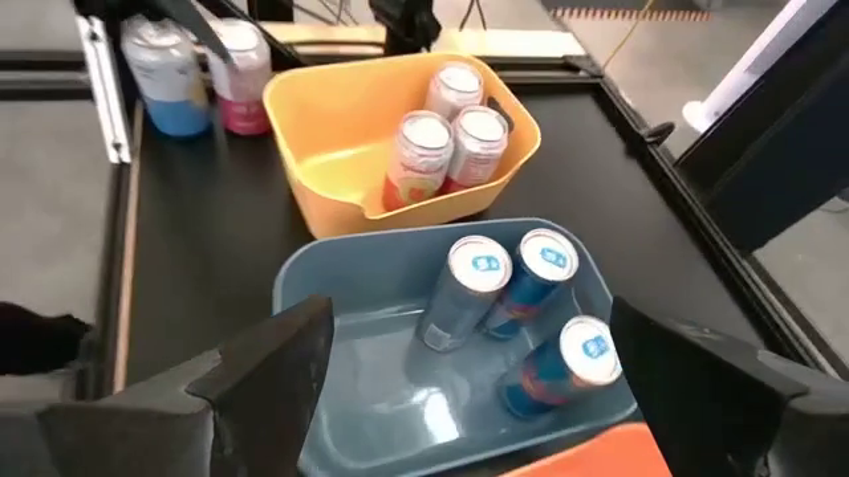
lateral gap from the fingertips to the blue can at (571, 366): 4 inches to the right.
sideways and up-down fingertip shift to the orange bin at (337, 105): 5 inches to the left and 1 inch up.
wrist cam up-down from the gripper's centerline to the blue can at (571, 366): 5 inches down.
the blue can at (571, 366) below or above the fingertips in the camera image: Below.
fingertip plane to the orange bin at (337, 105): 17 inches.
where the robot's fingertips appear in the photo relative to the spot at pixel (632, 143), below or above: Below.
